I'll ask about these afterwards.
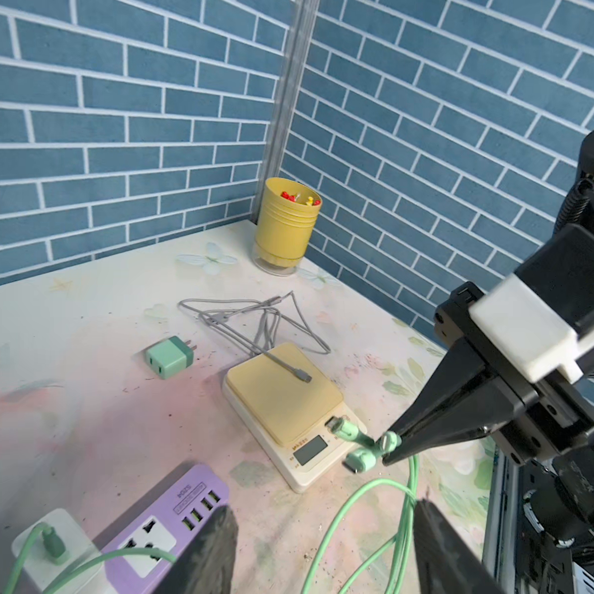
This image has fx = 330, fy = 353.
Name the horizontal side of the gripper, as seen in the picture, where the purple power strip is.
left
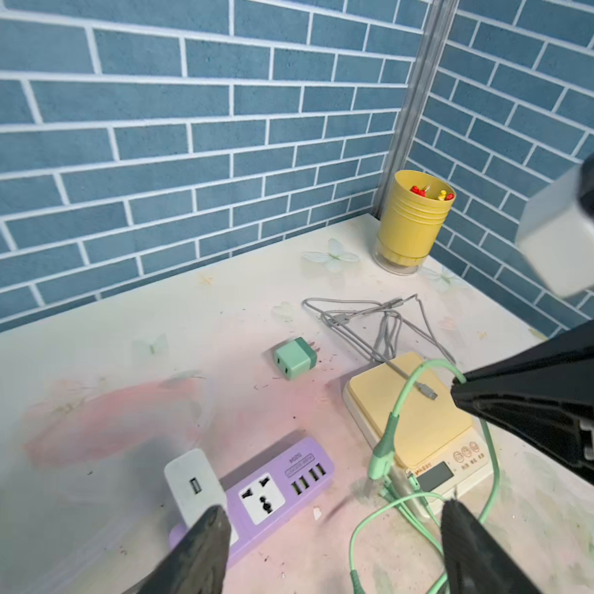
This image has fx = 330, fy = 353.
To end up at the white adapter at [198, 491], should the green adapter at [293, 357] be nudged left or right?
left
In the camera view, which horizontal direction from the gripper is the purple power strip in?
left
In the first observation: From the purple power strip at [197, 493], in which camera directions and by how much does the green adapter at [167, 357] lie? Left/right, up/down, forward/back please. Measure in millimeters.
79 left, 112 up, 106 forward
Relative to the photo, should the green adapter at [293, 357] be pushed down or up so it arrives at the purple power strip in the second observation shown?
down
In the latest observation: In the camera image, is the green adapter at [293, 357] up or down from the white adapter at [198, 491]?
up
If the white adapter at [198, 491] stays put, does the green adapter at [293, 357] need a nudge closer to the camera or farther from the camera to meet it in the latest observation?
closer
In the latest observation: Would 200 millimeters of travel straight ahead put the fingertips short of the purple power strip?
no
